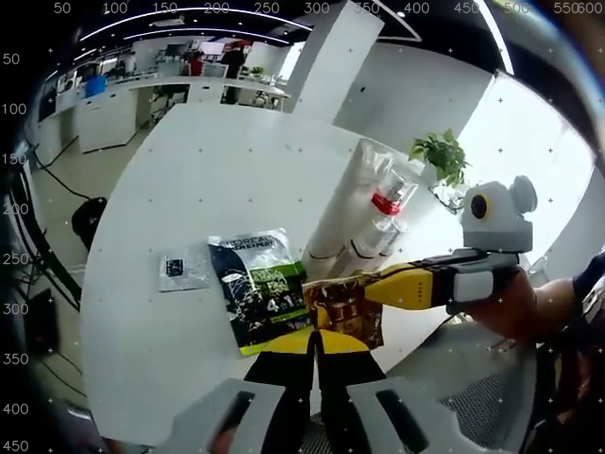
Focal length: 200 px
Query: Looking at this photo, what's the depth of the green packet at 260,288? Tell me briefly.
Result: Close to 0.226 m.
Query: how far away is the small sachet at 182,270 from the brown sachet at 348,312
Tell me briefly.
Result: About 0.194 m, straight-line.
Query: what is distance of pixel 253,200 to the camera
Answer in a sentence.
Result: Its depth is about 0.338 m.
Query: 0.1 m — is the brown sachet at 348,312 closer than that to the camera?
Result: No
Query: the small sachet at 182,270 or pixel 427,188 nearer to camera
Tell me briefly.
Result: Should be the small sachet at 182,270.
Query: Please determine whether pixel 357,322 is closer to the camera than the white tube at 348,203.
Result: Yes
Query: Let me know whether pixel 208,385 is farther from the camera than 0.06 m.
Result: Yes
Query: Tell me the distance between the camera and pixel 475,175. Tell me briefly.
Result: Approximately 1.670 m.
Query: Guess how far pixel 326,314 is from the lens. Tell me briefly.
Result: Depth: 0.136 m.
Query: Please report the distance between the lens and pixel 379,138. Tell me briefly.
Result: Somewhere near 2.651 m.
